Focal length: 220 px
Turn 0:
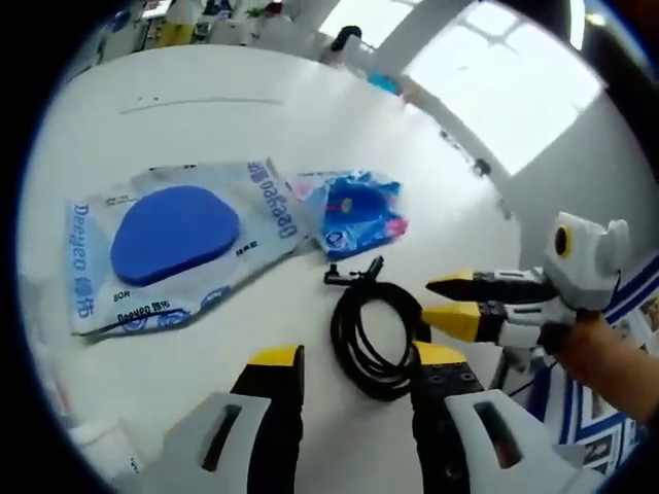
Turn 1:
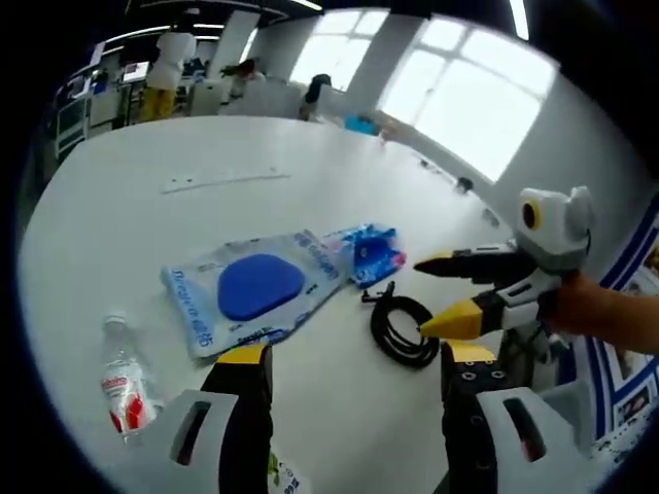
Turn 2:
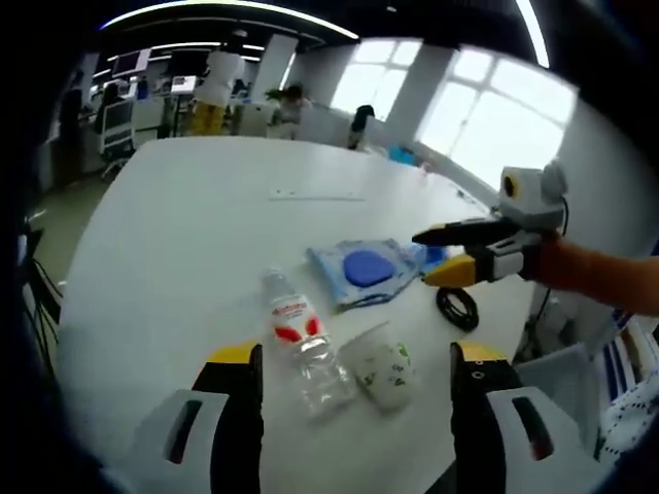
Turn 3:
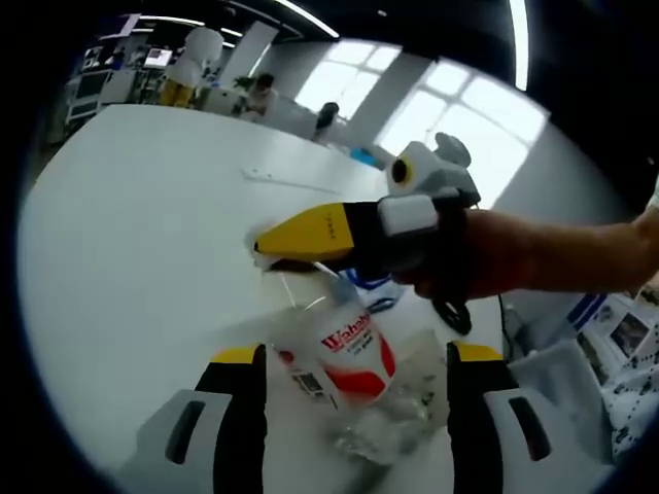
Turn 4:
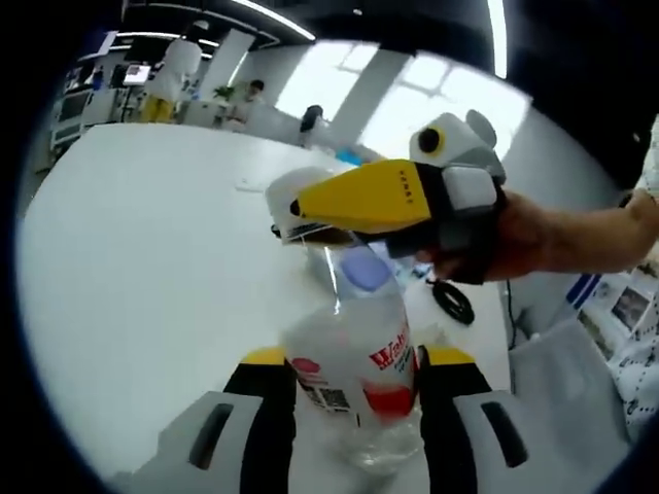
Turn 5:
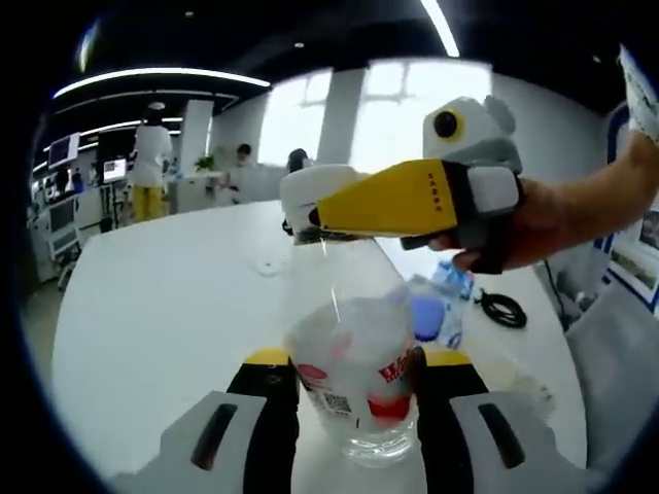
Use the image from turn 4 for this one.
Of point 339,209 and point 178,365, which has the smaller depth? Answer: Weighing point 339,209 against point 178,365 for camera distance, the nearer is point 339,209.
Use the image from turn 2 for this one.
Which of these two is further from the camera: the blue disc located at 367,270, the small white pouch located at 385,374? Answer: Of the blue disc located at 367,270 and the small white pouch located at 385,374, the more remote from the camera is the blue disc.
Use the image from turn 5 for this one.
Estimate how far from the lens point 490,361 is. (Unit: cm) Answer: Relative to the camera, point 490,361 sits at a depth of 23cm.
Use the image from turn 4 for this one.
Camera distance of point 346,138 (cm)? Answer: Relative to the camera, point 346,138 sits at a depth of 284cm.
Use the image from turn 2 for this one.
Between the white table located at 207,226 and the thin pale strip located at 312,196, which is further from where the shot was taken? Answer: From the camera's viewpoint, the farther of the thin pale strip located at 312,196 and the white table located at 207,226 is the thin pale strip.
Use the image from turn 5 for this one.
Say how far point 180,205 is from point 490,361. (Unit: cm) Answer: Taking depth into account, point 180,205 and point 490,361 are 314cm apart.
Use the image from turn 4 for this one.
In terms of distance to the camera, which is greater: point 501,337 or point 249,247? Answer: Looking at point 501,337 and point 249,247, the one further back is point 501,337.
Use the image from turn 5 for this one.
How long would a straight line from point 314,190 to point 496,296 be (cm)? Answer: The vector from point 314,190 to point 496,296 has a length of 45cm.
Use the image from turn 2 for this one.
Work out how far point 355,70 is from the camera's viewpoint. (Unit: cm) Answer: The camera sees point 355,70 at a depth of 308cm.
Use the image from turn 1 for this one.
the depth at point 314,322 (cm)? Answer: Seen from the camera, point 314,322 lies at a depth of 24cm.
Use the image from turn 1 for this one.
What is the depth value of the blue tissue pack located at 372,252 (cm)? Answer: Seen from the camera, the blue tissue pack located at 372,252 lies at a depth of 35cm.
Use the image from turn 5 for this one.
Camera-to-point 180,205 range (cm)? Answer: The picture puts point 180,205 at a depth of 213cm.
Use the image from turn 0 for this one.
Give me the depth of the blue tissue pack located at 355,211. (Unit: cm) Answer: In camera coordinates, the blue tissue pack located at 355,211 has a depth of 23cm.
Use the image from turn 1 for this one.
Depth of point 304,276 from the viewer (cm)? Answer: The z-distance from the camera to point 304,276 is 27cm.
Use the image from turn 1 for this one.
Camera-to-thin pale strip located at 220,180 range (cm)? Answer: In camera coordinates, the thin pale strip located at 220,180 has a depth of 36cm.
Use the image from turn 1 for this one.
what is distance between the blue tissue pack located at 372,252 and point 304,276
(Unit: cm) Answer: The blue tissue pack located at 372,252 and point 304,276 are 13cm apart.
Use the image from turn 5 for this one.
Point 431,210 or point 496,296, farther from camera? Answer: In terms of distance to the camera, between point 431,210 and point 496,296 the larger belongs to point 496,296.
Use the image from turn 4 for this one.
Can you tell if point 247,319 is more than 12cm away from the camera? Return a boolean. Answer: True
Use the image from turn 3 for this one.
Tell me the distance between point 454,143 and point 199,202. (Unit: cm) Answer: The actual distance between point 454,143 and point 199,202 is close to 30cm.
